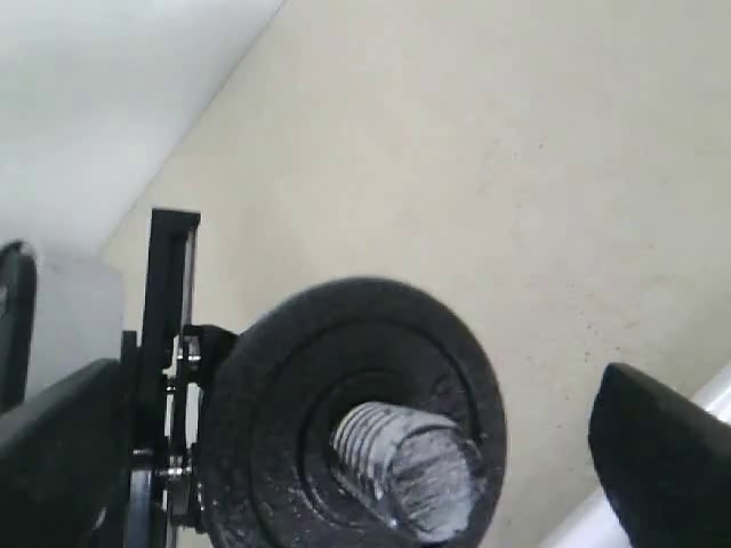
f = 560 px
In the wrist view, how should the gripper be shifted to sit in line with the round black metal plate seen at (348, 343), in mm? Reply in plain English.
3 mm to the left and 6 mm up to line up with the round black metal plate.
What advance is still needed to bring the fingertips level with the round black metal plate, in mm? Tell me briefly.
About 14 mm, forward only.
